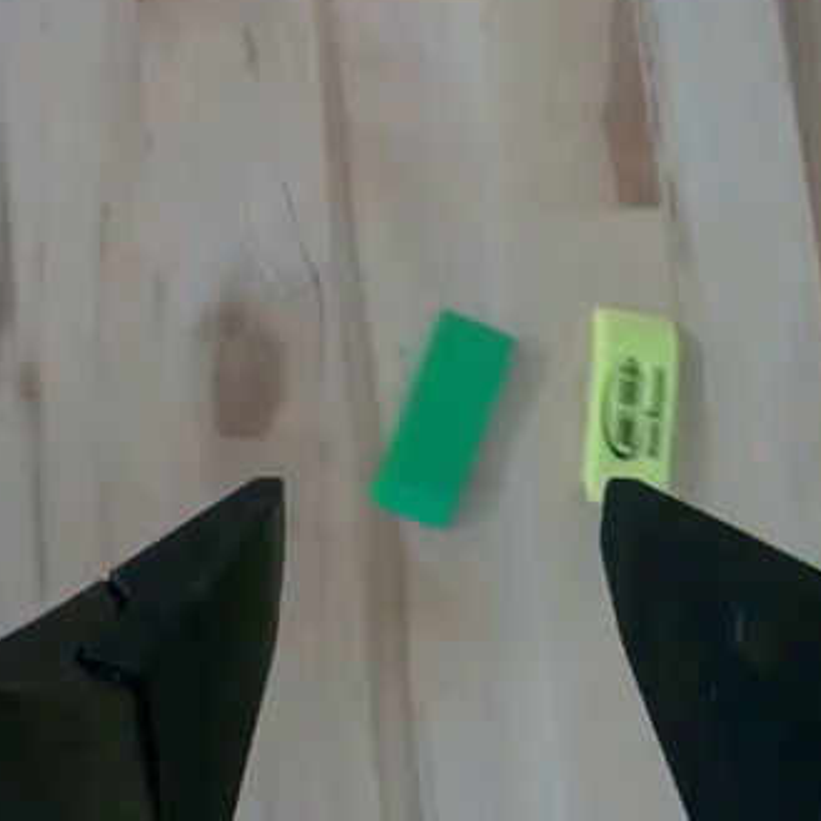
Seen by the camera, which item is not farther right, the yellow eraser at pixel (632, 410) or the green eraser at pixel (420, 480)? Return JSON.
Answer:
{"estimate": "the green eraser"}
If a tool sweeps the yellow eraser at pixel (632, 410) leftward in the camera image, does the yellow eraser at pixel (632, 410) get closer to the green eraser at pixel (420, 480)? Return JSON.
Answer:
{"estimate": "yes"}
